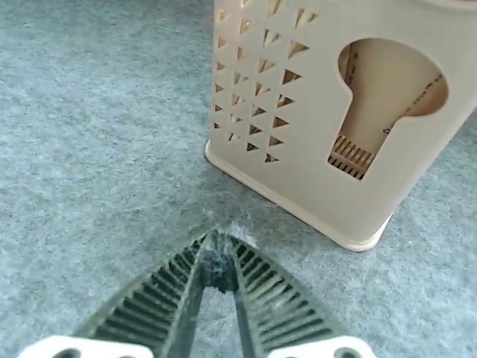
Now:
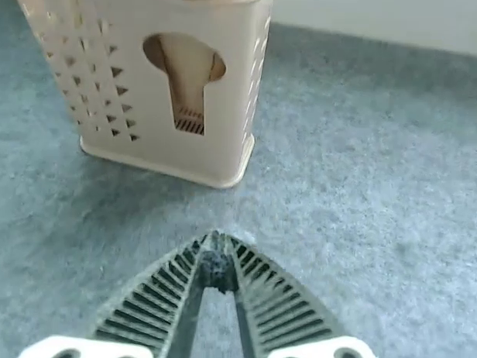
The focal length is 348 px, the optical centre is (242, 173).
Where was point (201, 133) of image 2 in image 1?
[356, 176]
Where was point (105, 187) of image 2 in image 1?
[219, 204]
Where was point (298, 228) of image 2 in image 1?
[441, 336]
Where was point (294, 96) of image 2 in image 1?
[450, 167]
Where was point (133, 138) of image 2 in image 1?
[268, 159]
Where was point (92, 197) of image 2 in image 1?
[203, 209]
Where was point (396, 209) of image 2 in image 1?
out of view
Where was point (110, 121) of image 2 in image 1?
[252, 133]
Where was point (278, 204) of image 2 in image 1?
[417, 294]
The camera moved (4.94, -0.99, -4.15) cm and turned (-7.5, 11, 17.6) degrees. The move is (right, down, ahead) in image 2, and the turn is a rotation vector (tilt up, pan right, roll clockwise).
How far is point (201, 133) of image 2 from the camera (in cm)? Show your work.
In image 1: (356, 176)
Lens distortion: small
Corrected for the turn = (356, 176) rotated by (7.5, -11, -17.6) degrees = (276, 108)
Disparity in x = 276 − 201 = 75 px
Pixels from centre = 276 − 242 = 34 px
Depth = (focal length × move right − pixels from centre × move ahead) / disparity = (348 × 4.94 − 34 × (-4.15)) / 75 = (1719.12 − (-141.1)) / 75 = 1860.22 / 75 = 24.8 cm
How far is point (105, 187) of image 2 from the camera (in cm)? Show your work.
In image 1: (219, 204)
Lens distortion: small
Corrected for the turn = (219, 204) rotated by (7.5, -11, -17.6) degrees = (155, 175)
Disparity in x = 155 − 105 = 50 px
Pixels from centre = 155 − 242 = -87 px
Depth = (focal length × move right − pixels from centre × move ahead) / disparity = (348 × 4.94 − (-87) × (-4.15)) / 50 = (1719.12 − 361.05) / 50 = 1358.07 / 50 = 27.2 cm
